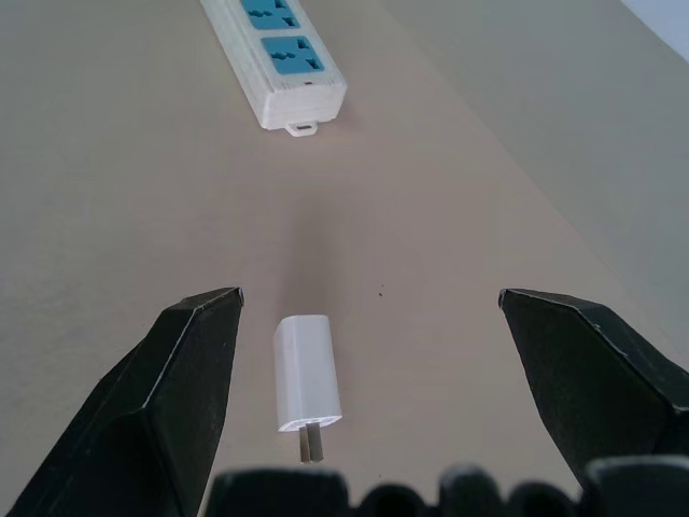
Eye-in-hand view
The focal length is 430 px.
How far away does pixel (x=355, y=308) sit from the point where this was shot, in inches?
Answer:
Looks like 9 in.
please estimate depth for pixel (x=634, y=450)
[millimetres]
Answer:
Looks like 63 mm.
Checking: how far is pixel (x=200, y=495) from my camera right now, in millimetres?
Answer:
Approximately 73 mm.
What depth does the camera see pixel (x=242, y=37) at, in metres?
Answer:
The depth is 0.27 m.
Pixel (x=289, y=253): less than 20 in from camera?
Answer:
Yes.
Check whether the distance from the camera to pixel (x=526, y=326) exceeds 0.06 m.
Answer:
Yes.
